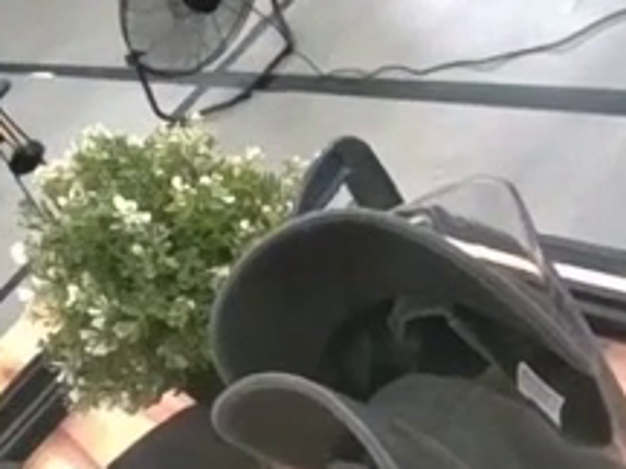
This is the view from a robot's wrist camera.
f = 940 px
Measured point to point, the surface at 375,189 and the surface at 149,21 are 2.35 m apart.
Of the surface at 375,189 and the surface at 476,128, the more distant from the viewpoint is the surface at 476,128.
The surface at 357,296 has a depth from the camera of 0.48 m.
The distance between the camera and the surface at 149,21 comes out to 2.96 m.
